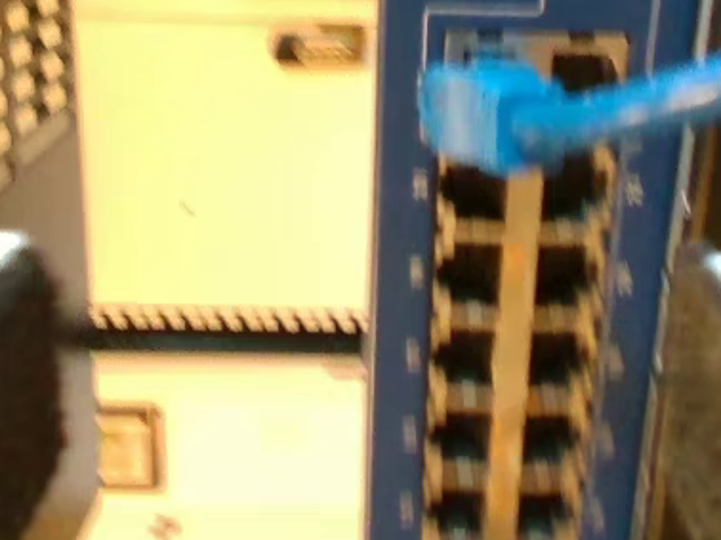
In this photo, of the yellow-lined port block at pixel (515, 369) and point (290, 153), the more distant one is point (290, 153).
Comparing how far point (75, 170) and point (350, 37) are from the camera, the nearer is point (75, 170).
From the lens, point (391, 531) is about 19.4cm away.
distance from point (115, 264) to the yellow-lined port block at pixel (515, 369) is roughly 246.2cm
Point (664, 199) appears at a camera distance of 16.9cm.
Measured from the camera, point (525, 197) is 17.0cm away.
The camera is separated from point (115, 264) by 257.8cm.
